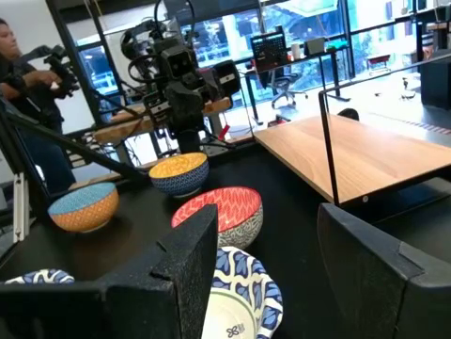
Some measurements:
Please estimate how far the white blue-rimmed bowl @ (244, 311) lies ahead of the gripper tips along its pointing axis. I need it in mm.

133

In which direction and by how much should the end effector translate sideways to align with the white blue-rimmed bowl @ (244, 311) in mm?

left: 13

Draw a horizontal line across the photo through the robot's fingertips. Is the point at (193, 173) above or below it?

above

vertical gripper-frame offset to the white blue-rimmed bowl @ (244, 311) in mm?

down: 178

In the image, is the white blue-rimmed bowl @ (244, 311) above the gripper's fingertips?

no

